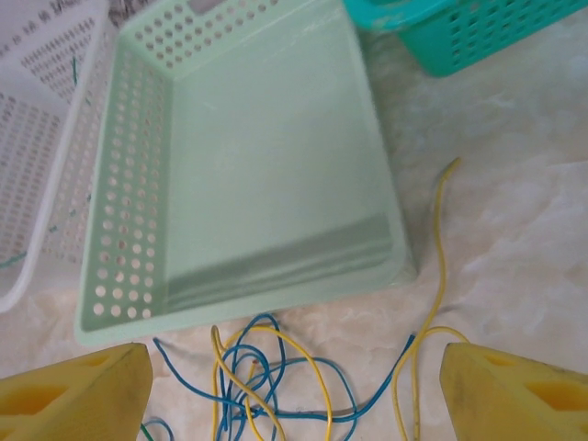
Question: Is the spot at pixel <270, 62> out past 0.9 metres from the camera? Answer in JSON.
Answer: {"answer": false}

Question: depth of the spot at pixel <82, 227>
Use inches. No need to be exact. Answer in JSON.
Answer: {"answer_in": 13}

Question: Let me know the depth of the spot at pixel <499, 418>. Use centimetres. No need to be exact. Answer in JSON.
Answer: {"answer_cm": 7}

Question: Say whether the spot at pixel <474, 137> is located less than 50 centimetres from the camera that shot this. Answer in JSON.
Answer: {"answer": true}

